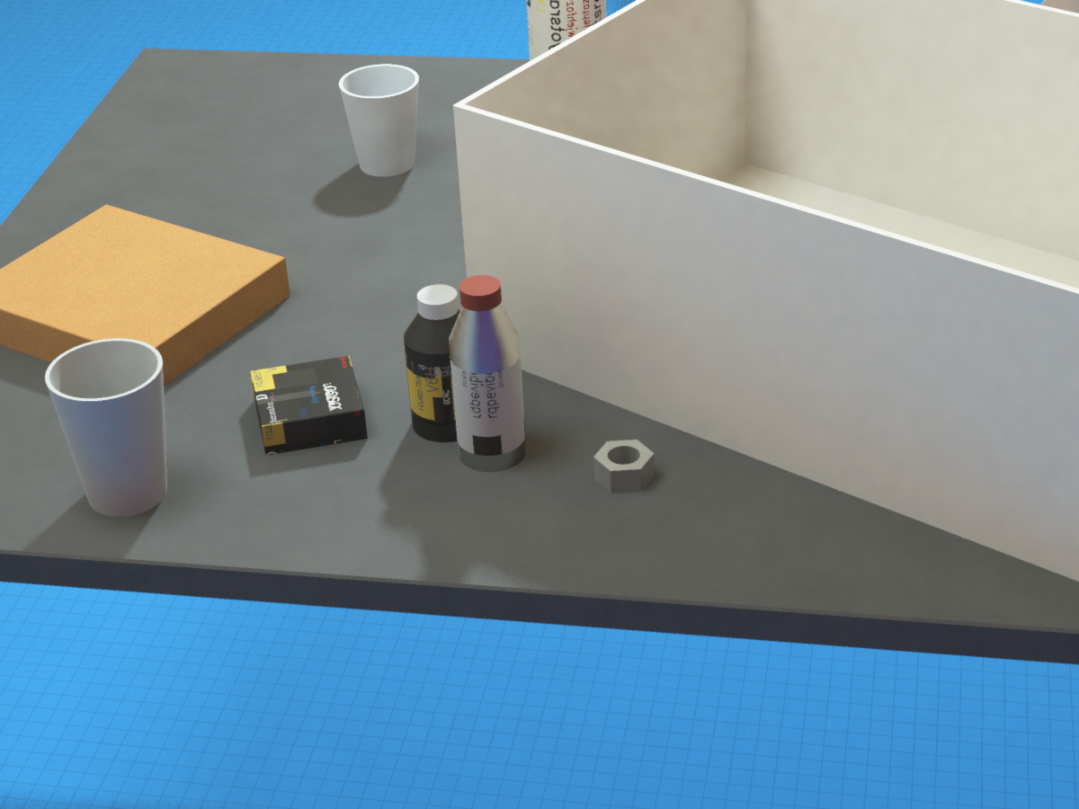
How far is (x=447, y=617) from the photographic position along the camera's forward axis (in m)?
2.60

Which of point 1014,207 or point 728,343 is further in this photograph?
point 1014,207

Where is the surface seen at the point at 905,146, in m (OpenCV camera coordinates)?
(0.321, -0.226, 1.846)

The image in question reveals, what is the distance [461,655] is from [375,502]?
39.78 inches

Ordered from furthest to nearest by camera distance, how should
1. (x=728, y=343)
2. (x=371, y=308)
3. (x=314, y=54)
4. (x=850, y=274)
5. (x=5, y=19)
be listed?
(x=5, y=19) > (x=314, y=54) > (x=371, y=308) > (x=728, y=343) > (x=850, y=274)

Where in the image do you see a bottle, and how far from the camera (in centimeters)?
(432, 364), 157.5 centimeters

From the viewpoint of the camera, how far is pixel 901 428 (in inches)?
57.88

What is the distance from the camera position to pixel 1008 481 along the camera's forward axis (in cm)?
143.2

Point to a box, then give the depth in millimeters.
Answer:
(308, 405), 1614 millimeters

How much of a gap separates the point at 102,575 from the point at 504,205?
41.1 centimetres

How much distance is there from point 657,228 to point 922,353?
22.1 cm

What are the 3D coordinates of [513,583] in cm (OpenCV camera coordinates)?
(-1.8, 12.5, 146.3)

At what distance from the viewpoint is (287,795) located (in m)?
2.35

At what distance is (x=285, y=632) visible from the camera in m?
2.59

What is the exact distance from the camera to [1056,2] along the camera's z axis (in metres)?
2.94

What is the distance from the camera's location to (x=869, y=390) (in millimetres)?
1473

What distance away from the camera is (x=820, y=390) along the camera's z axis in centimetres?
150.1

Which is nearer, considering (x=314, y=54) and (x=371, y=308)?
(x=371, y=308)

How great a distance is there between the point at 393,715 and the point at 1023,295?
4.187 feet
